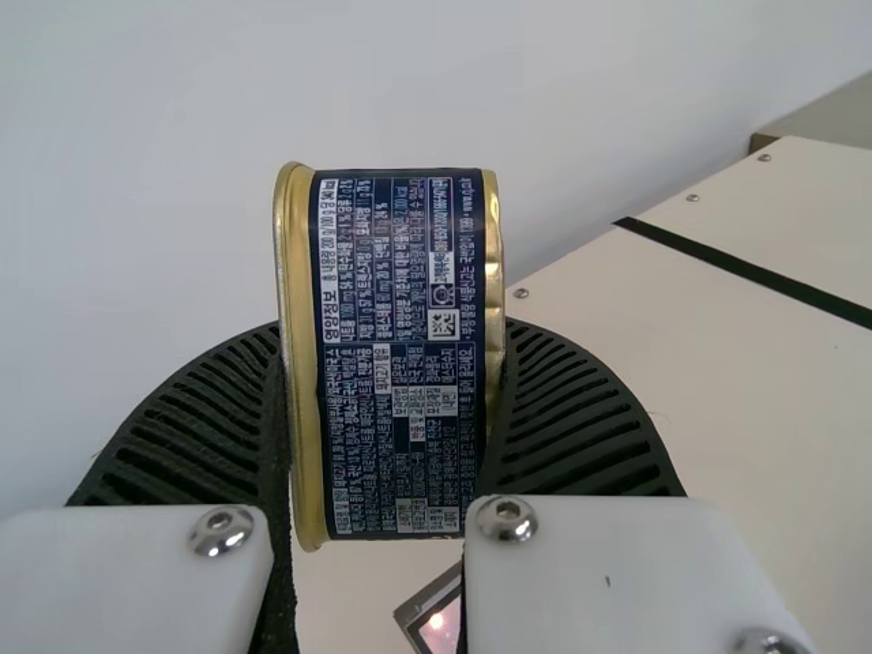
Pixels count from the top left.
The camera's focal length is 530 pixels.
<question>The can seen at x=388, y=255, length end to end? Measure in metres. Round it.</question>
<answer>0.08 metres</answer>
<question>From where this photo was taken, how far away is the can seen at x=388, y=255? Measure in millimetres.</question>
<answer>109 millimetres</answer>
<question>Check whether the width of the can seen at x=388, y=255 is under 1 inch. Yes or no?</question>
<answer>No</answer>
